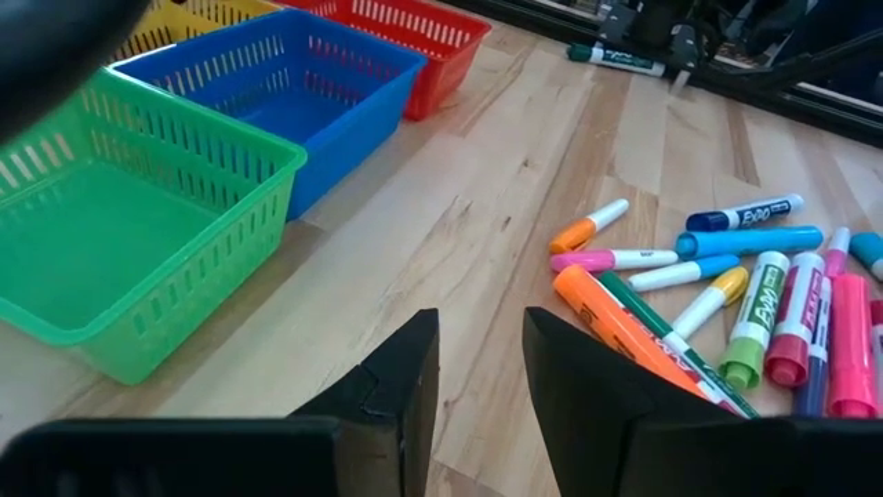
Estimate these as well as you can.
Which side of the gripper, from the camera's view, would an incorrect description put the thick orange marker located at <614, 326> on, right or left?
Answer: Left.
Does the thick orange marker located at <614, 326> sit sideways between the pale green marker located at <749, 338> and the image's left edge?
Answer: Yes.
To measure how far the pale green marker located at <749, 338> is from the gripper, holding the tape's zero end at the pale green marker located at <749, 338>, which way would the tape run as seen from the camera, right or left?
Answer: Left.
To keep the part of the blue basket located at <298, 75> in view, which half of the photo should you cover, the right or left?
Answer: Right.
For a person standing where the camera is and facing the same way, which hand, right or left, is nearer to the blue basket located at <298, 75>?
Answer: Left.
